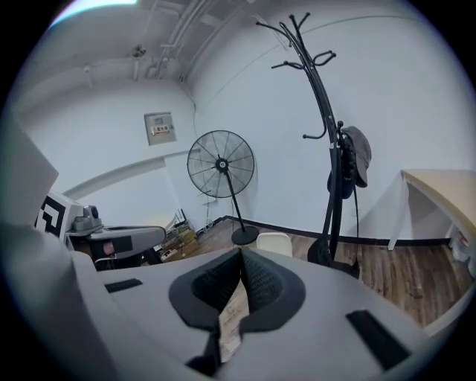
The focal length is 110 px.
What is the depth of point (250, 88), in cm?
110.9
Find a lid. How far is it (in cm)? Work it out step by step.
Location: (274, 242)
Edge pixels: (257, 237), (291, 246)
Size in the image = sqrt((291 - 257)^2 + (246 - 237)^2) = 35 px
True size ≈ 19.0 cm
Distance from the camera = focal length * true size / size in the image = 110 * 19.0 / 35 = 59.7 cm
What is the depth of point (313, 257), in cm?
52.2
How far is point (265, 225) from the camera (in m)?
1.782
